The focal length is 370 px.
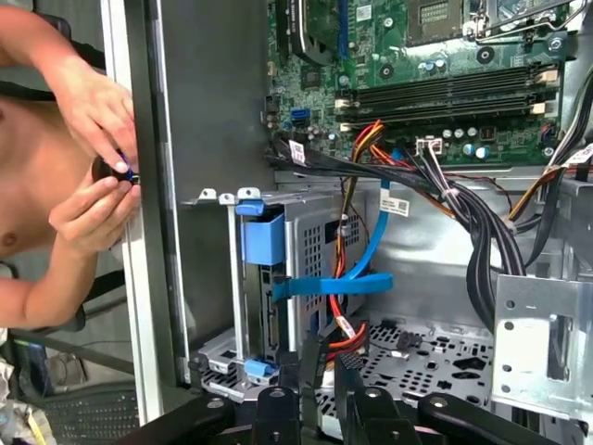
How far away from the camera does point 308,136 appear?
349 millimetres

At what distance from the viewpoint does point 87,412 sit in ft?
2.823

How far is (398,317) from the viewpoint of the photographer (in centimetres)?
35.4

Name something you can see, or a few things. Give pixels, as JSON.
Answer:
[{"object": "blue flat cable", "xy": [365, 284]}]

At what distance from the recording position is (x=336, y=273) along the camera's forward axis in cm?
28.9

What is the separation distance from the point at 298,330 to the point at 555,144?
222 millimetres

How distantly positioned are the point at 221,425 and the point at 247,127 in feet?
0.932

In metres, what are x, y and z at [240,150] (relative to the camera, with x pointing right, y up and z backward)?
(-0.049, 0.069, -0.337)

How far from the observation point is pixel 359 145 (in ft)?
0.867

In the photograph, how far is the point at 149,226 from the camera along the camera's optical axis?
25.4cm

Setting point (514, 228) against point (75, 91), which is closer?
point (514, 228)

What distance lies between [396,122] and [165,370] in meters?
0.259

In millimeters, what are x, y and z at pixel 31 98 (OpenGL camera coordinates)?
(-518, 252, -715)

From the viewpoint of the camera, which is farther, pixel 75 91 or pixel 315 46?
pixel 75 91

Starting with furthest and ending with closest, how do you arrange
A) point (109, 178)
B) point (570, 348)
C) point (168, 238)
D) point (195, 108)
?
point (109, 178) → point (195, 108) → point (168, 238) → point (570, 348)

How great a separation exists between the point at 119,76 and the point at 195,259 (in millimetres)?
372

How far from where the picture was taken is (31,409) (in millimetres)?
981

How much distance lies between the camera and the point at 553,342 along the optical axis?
15.3 centimetres
